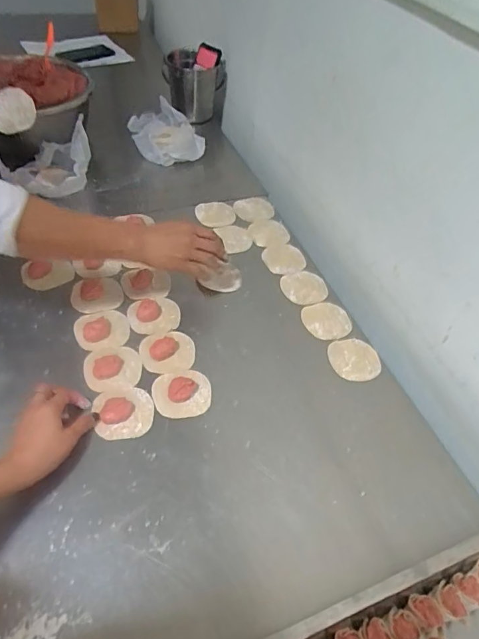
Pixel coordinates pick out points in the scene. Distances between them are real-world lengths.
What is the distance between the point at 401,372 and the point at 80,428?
0.49 metres

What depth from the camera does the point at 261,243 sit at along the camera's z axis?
85.1cm

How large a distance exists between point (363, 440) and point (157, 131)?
0.77 meters

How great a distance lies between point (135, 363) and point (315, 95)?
67.8 cm

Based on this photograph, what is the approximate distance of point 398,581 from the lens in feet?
1.47

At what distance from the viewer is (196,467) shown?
558mm

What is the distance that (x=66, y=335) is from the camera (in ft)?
2.22

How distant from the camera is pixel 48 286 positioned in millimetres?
745

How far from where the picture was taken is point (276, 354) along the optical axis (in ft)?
2.24

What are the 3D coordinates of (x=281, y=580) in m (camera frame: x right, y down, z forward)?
(0.045, 0.282, 0.480)

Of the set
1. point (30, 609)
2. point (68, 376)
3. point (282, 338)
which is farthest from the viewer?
point (282, 338)

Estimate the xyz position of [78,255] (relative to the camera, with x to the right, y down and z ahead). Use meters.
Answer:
(-0.216, -0.086, 0.607)

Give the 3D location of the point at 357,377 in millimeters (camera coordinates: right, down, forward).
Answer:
(176, 87, 668)

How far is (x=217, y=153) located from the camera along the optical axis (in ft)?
3.73

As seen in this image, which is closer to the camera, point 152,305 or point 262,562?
point 262,562

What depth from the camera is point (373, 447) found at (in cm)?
58.7

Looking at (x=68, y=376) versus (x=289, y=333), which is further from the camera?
(x=289, y=333)

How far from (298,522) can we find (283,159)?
0.83 meters

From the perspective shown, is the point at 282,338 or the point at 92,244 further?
the point at 282,338

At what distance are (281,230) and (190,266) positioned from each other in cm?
26.2

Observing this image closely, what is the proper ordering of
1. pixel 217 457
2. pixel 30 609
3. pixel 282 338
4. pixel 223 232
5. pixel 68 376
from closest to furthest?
pixel 30 609, pixel 217 457, pixel 68 376, pixel 282 338, pixel 223 232

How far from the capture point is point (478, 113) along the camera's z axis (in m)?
0.53

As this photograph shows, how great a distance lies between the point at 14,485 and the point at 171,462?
6.93 inches
